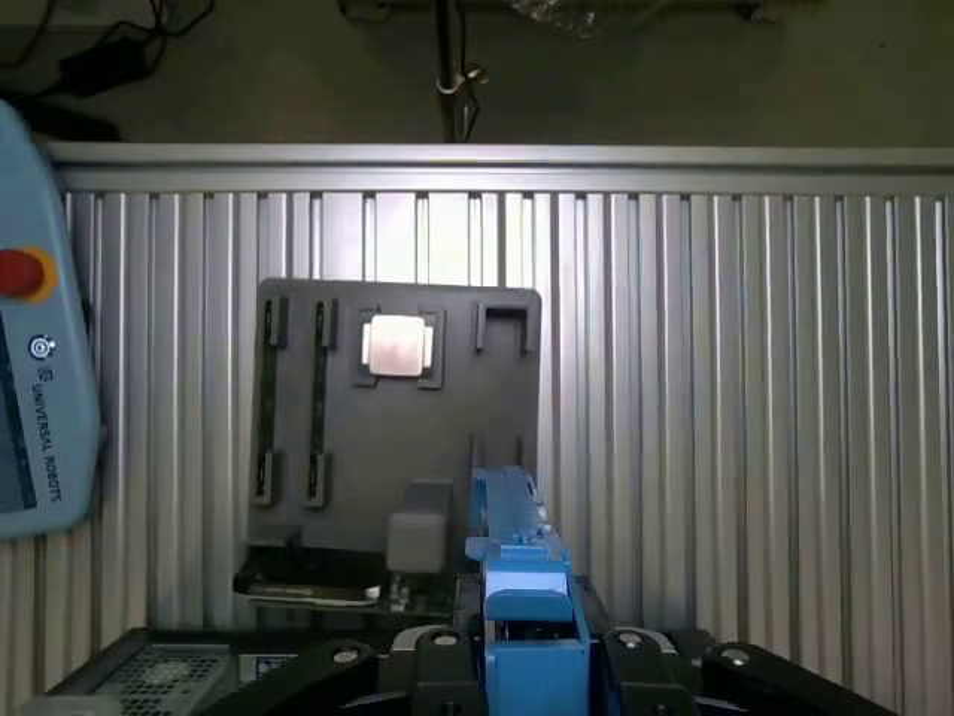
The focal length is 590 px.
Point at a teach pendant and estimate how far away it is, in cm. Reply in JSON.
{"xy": [38, 330], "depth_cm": 38.7}
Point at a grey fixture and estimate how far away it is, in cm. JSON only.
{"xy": [345, 433], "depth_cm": 42.0}
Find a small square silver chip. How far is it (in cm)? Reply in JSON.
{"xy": [398, 348], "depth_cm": 41.2}
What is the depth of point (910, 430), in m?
0.442
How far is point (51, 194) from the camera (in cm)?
39.0
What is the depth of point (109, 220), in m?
0.428
